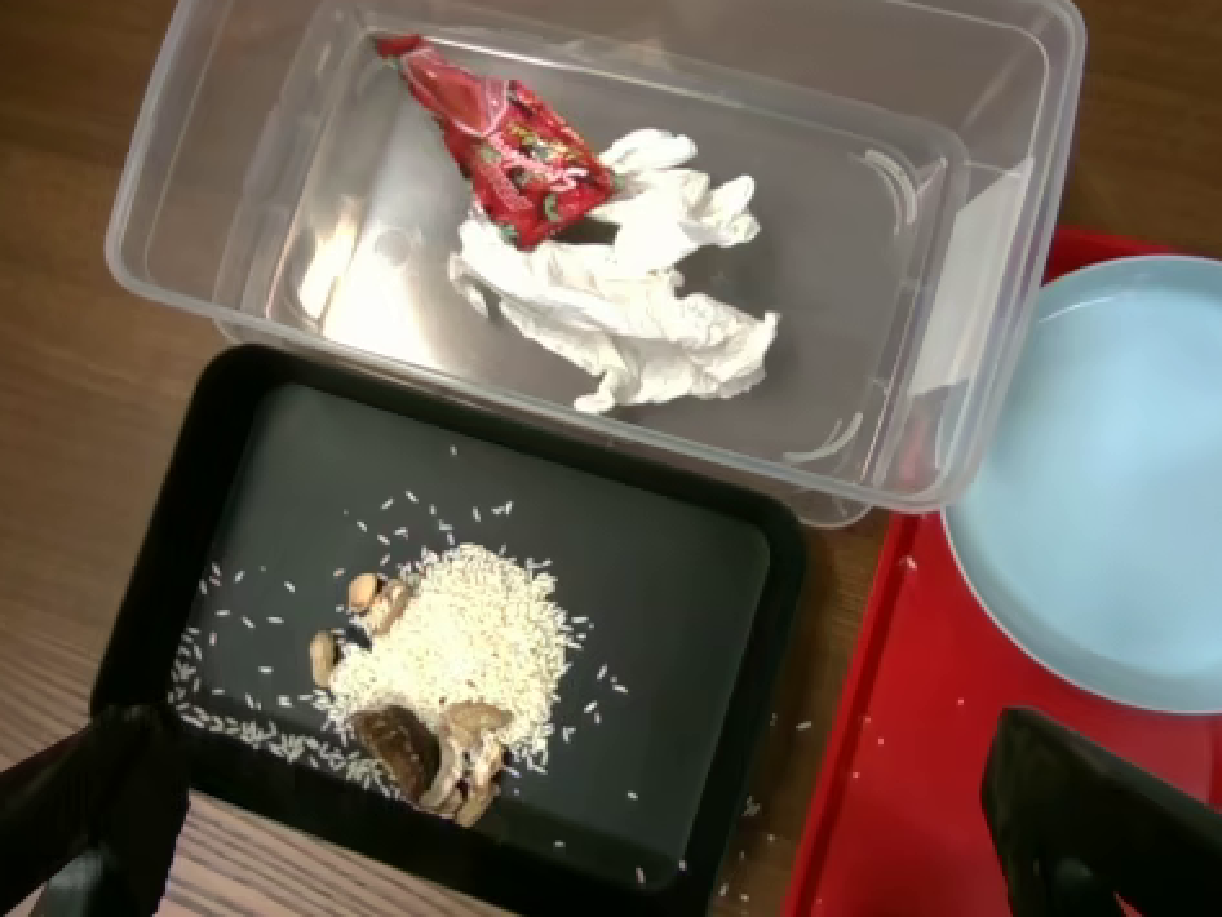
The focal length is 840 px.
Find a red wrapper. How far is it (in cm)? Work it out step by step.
Pixel: (541, 179)
Edge pixels: (451, 152), (528, 91)
Size in the image = sqrt((528 - 451)**2 + (152 - 91)**2) = 98 px
Physical size ~ 4.4 cm
Depth = focal length * physical size / size in the image = 840 * 4.4 / 98 = 37.7 cm
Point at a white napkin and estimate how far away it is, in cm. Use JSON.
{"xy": [673, 347], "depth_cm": 34.9}
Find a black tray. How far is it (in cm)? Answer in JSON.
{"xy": [311, 443], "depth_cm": 39.2}
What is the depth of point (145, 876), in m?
0.088
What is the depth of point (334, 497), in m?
0.388
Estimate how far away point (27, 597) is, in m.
0.402
